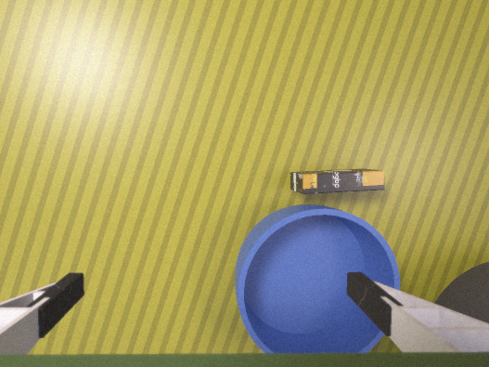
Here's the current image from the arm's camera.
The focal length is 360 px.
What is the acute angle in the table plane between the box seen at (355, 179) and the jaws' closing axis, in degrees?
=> 3 degrees
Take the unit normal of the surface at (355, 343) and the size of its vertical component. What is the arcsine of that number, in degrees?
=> 1 degree
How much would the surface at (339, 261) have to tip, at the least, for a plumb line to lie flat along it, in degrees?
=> 90 degrees
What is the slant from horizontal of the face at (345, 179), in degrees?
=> 0 degrees
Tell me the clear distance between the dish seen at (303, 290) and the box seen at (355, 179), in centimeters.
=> 1 cm
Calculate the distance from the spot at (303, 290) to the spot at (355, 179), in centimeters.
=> 11 cm
